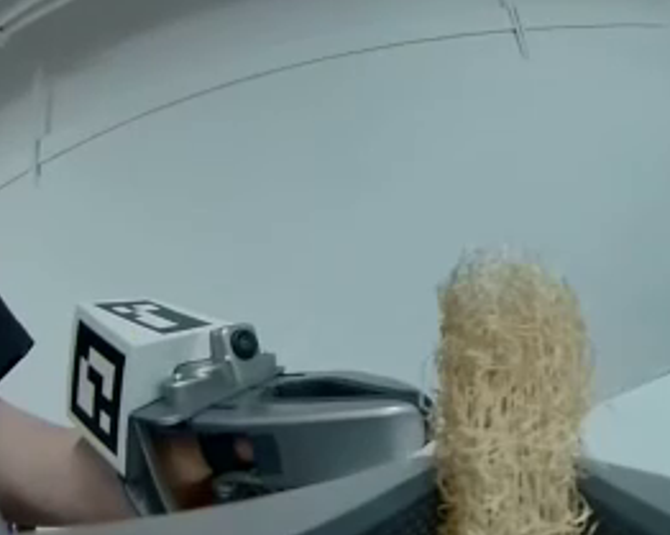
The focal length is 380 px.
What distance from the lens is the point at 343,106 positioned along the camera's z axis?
5.699ft

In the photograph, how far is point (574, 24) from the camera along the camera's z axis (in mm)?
1498

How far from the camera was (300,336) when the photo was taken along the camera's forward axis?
5.589 ft

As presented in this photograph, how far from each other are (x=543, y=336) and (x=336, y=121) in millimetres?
1783

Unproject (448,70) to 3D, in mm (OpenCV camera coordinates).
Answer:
(458, -916, 1636)

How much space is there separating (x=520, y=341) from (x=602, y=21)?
2.26m

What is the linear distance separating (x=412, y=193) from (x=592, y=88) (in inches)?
39.93

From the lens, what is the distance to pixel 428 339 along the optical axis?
1.56 metres

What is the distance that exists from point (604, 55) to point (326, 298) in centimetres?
177.8

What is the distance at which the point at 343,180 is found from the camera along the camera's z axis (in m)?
1.71

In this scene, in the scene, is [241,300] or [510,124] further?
[241,300]

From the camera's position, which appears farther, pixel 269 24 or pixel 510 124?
pixel 269 24

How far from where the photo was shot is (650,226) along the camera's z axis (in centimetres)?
131.3

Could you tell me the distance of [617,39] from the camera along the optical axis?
1428mm

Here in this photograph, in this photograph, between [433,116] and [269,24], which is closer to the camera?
[433,116]

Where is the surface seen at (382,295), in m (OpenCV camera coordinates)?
(0.189, 0.116, 1.624)

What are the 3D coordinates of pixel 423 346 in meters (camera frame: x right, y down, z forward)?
(0.345, 0.328, 1.563)

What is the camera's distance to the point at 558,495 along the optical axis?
0.231 feet

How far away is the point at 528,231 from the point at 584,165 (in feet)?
1.39

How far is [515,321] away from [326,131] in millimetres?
1770

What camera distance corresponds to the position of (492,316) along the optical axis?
0.09 m
